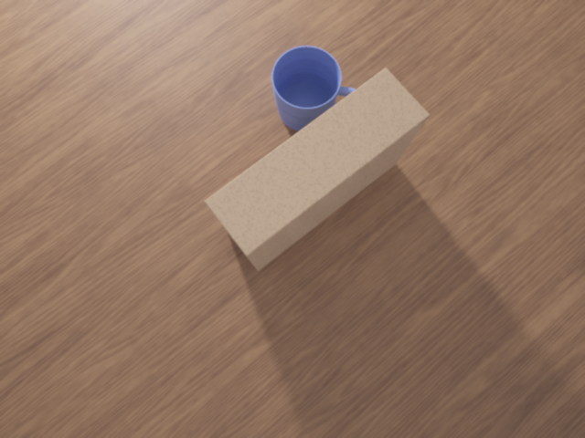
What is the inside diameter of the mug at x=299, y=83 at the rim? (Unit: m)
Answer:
0.074 m.
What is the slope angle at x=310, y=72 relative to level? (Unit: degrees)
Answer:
86°.
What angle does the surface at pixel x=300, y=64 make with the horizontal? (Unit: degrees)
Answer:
86°.
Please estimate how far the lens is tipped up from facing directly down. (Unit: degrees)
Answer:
12°.
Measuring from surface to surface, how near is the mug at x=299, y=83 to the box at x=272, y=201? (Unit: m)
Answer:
0.009 m.
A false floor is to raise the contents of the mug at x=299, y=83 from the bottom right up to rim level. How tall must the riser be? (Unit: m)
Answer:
0.067 m.
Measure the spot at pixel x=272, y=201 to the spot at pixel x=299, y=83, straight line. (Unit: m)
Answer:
0.230 m.
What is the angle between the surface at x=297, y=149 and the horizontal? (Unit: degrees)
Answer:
0°.
